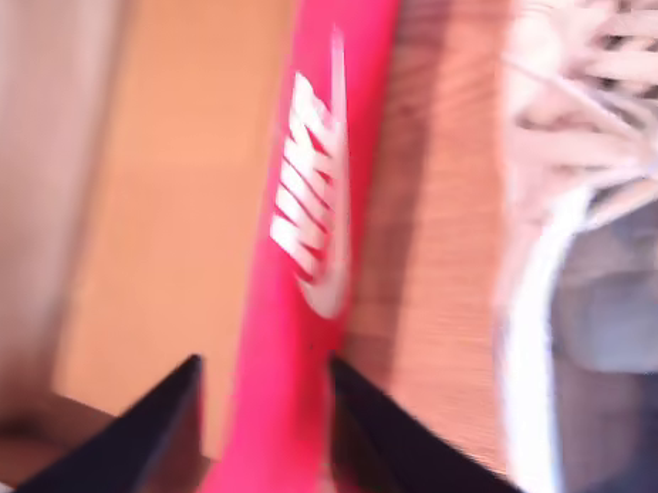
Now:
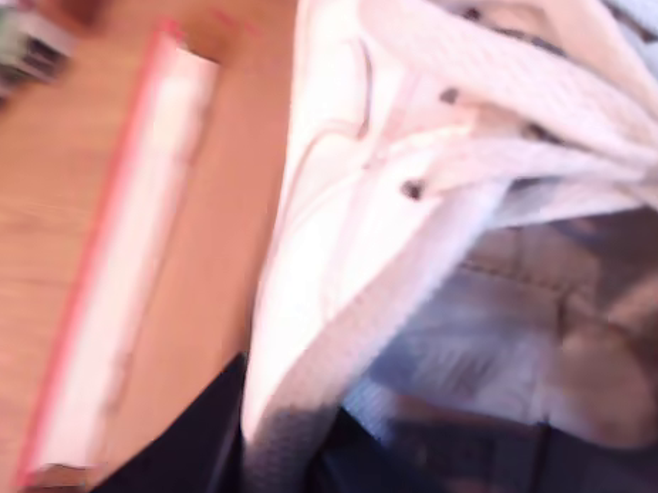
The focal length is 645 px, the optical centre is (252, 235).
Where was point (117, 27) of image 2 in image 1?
out of view
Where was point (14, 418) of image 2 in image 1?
out of view
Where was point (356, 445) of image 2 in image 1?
on the gripper
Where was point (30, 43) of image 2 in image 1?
out of view
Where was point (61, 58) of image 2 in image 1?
out of view
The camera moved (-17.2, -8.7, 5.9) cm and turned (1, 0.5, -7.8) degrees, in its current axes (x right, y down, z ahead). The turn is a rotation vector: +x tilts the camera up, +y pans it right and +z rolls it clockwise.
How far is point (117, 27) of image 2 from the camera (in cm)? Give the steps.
Same point in image 1: out of view, so can't triangulate
Estimated depth ≈ 59.8 cm
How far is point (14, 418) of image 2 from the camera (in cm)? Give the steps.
Same point in image 1: out of view, so can't triangulate
Estimated depth ≈ 51.2 cm
